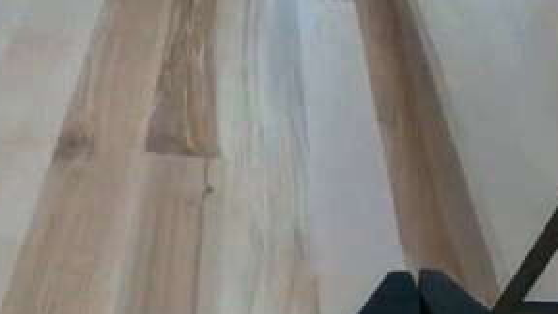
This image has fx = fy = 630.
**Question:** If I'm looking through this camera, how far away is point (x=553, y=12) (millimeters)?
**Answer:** 420 mm

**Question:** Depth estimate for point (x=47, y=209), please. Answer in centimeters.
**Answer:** 30.2 cm

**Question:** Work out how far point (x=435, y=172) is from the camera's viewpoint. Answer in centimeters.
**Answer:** 35.4 cm

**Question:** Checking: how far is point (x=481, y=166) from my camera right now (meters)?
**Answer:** 0.294 m

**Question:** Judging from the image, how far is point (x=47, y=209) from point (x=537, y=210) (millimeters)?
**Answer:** 228 mm

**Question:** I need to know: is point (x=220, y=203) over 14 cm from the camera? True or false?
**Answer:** true

